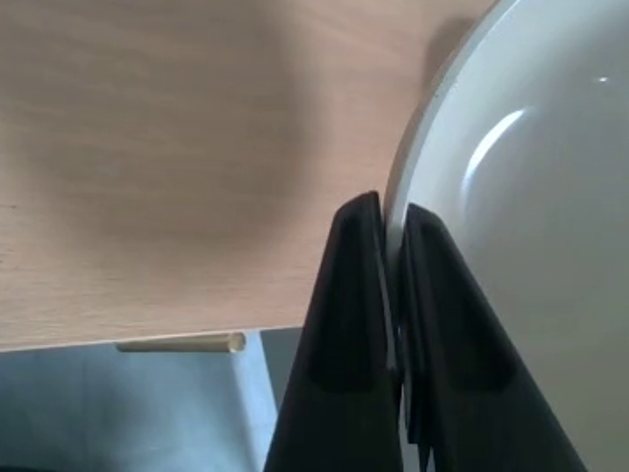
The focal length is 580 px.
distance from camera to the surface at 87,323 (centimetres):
14.1
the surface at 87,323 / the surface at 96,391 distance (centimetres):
82.1
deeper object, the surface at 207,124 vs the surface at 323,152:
surface at 323,152
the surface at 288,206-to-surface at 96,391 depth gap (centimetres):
69.3
